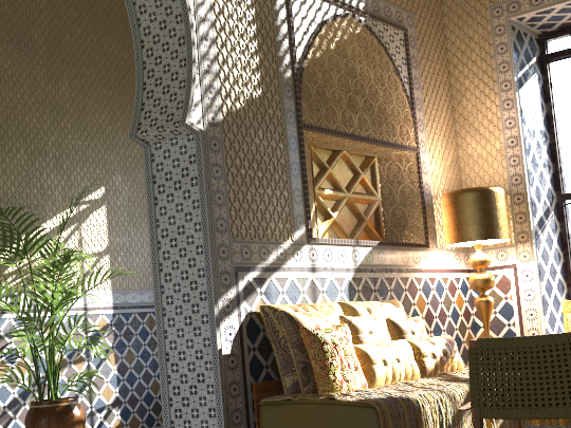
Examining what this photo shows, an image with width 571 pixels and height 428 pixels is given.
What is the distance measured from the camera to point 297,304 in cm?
865

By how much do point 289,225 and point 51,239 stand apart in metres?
4.76

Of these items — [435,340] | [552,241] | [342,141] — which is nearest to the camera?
[435,340]

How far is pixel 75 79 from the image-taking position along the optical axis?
13852mm

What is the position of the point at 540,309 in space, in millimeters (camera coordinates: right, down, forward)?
(3069, 1149, 11357)

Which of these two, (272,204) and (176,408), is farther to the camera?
(272,204)

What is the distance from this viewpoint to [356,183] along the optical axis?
1051cm

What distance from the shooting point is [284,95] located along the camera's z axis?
919 centimetres

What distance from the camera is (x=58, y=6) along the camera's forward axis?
13.8m

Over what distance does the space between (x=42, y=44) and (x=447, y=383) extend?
7.96 metres

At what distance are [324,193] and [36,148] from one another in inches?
198

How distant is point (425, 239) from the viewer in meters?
11.1

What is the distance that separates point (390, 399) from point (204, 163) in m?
2.52

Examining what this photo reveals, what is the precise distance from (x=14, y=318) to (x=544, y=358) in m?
9.09

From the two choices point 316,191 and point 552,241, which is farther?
point 552,241

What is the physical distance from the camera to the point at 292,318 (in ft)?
26.6

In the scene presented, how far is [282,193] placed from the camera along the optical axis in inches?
351

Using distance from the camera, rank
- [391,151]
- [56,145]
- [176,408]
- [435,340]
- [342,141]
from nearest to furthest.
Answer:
[176,408]
[435,340]
[342,141]
[391,151]
[56,145]

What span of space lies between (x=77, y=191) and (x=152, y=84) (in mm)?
5558

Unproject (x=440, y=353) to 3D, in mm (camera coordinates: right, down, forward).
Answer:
(1532, 1384, 9289)

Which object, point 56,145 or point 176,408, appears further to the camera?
point 56,145

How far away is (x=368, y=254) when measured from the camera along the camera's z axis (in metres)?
10.0

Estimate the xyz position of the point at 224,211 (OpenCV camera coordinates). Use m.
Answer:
(-0.53, -0.02, 8.18)
